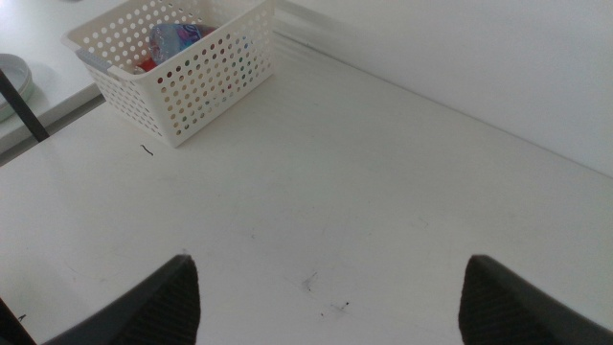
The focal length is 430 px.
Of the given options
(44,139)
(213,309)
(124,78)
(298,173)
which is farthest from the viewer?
(44,139)

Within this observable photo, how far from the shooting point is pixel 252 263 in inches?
20.18

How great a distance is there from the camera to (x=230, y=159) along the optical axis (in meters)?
0.63

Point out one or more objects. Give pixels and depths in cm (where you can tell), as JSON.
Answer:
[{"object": "dark post", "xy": [16, 99], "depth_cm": 60.6}, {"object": "water bottle", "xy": [177, 38]}, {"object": "dustbin", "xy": [200, 81], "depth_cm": 61.6}]

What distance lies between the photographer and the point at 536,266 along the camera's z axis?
1.632 ft

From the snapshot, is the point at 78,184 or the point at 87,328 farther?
the point at 78,184

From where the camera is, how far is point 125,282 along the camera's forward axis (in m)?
0.50

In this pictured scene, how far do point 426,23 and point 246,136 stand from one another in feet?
1.00

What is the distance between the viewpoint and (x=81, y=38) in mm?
634

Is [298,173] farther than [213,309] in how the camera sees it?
Yes

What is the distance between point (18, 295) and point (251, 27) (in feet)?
1.51

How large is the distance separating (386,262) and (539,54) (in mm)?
315

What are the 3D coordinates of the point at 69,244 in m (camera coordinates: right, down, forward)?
(-0.286, 0.086, 0.539)

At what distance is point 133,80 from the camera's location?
52.0 cm

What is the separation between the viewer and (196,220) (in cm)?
55.5

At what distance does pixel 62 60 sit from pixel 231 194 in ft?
1.55

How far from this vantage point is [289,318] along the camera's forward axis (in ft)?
1.53

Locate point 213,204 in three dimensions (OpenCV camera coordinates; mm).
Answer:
(-115, 39, 573)
